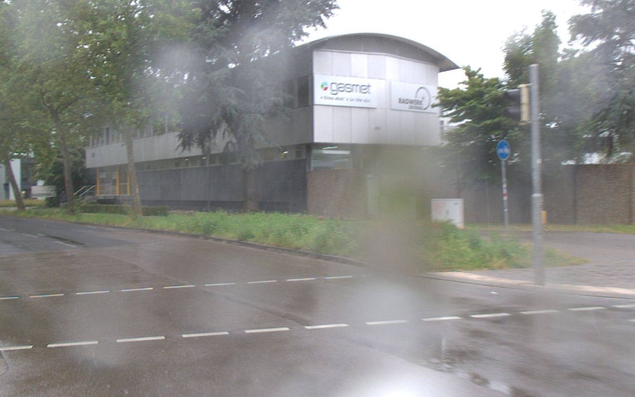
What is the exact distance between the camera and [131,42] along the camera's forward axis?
90.4 feet

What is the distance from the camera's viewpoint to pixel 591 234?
2078 cm

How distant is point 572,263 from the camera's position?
13396 millimetres

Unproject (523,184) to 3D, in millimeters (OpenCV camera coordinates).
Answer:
(8794, -579, 28802)

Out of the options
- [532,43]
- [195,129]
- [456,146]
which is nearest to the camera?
[532,43]

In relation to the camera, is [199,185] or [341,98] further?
[199,185]

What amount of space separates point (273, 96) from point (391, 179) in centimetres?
708

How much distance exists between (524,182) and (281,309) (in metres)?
22.1

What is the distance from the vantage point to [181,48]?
26896 mm

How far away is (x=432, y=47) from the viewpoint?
1532 inches

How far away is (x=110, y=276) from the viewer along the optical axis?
22.2 ft

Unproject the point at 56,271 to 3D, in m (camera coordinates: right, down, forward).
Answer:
(-2.54, 0.68, 6.50)

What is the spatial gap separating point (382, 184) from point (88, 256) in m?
27.2

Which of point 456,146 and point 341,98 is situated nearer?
point 456,146

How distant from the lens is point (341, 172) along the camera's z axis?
34122 millimetres

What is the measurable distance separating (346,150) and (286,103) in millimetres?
4218

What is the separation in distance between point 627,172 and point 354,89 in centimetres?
1464

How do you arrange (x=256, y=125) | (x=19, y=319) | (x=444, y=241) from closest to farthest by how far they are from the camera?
1. (x=19, y=319)
2. (x=444, y=241)
3. (x=256, y=125)

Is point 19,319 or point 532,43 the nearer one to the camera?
point 19,319

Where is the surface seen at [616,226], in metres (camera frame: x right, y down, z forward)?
(10.49, 0.92, 23.77)

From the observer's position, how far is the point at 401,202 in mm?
32245

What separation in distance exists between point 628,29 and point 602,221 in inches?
1147

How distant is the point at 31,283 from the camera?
6.48m
